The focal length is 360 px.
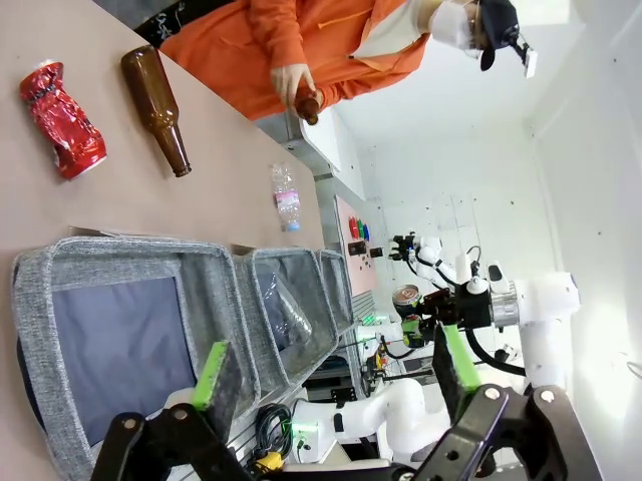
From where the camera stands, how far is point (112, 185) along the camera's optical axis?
14.97 inches

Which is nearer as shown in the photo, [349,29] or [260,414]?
[349,29]

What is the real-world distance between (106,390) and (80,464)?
113mm

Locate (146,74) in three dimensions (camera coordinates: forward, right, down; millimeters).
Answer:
(398, -225, -222)

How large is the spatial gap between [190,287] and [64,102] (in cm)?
29.0

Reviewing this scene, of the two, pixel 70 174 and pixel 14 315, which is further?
pixel 70 174

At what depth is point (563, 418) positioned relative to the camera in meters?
0.073

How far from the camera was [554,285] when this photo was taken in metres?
0.562

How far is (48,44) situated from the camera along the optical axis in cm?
27.7

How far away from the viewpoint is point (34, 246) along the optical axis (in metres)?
0.263

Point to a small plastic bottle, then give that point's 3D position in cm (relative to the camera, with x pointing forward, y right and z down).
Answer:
[286, 195], at (86.7, -8.3, -12.0)

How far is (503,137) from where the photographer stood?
344.7 cm

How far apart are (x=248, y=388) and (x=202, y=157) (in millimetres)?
382

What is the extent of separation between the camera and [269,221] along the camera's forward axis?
826mm

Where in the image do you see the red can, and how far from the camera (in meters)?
(63, 119), 0.274 meters

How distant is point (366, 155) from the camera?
3932mm

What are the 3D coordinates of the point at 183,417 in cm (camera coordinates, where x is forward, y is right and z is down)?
(9.1, -3.9, 4.9)

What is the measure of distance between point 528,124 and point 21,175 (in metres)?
4.091

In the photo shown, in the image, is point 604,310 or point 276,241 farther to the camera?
point 604,310
